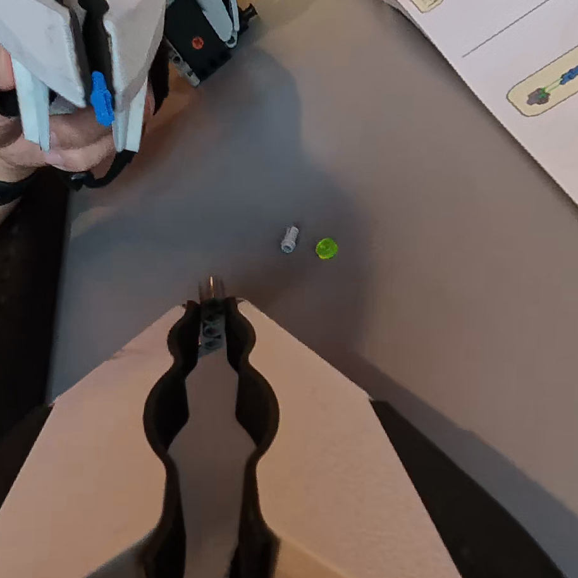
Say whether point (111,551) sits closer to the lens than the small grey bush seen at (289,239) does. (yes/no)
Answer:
Yes
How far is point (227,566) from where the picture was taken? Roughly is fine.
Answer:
Approx. 0.15 m
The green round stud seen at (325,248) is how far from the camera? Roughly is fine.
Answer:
Approx. 0.20 m
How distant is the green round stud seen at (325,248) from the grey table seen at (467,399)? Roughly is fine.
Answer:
Approx. 0.08 m
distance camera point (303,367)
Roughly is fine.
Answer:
Approx. 0.11 m
